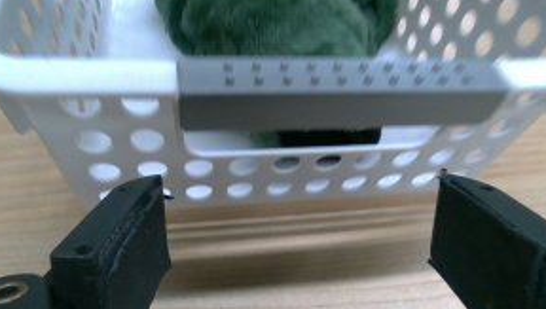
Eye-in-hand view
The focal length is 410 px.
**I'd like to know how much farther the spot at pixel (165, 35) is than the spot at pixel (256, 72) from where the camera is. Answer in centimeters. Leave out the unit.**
12.4

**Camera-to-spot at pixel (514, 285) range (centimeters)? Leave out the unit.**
7.4

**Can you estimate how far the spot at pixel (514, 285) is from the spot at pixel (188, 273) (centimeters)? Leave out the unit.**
10.2

